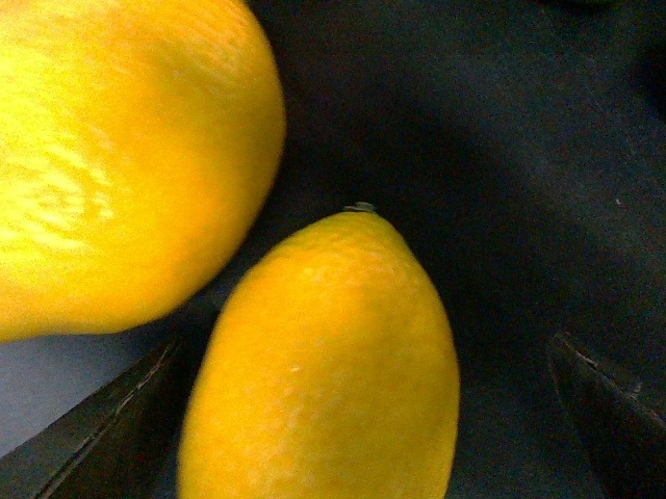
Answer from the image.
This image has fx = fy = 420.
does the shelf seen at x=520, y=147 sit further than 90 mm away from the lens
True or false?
True

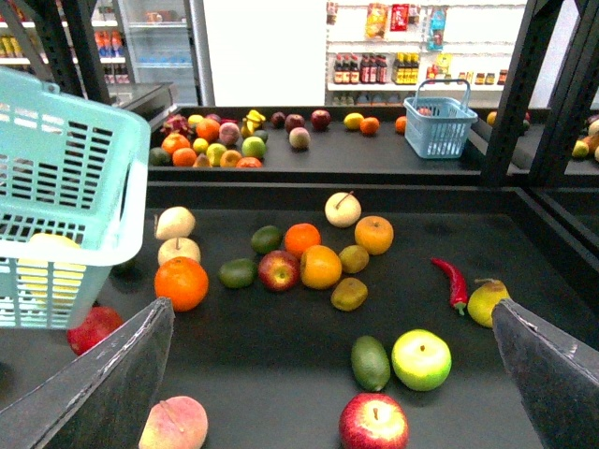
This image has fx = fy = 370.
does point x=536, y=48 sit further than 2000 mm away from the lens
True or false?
False

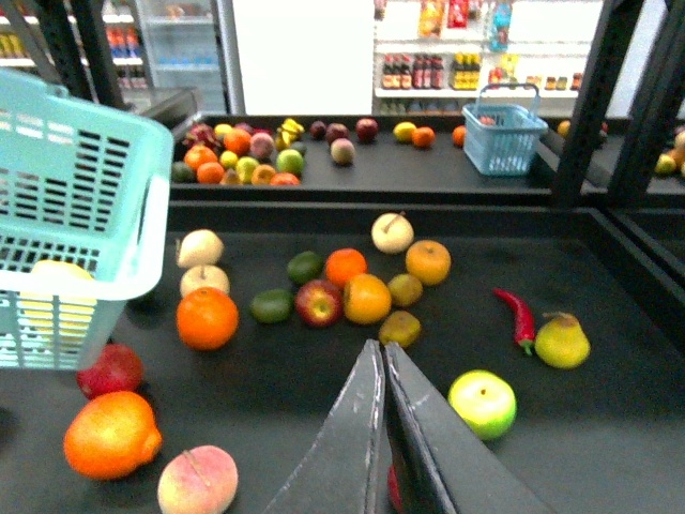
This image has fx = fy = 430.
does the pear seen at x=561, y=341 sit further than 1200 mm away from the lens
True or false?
False

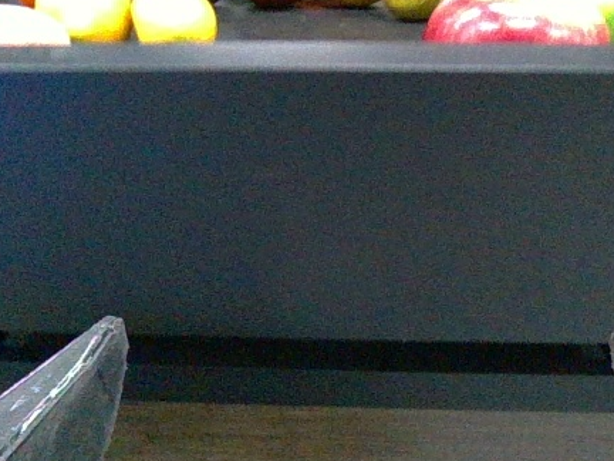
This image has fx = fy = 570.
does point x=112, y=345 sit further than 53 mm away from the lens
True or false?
True

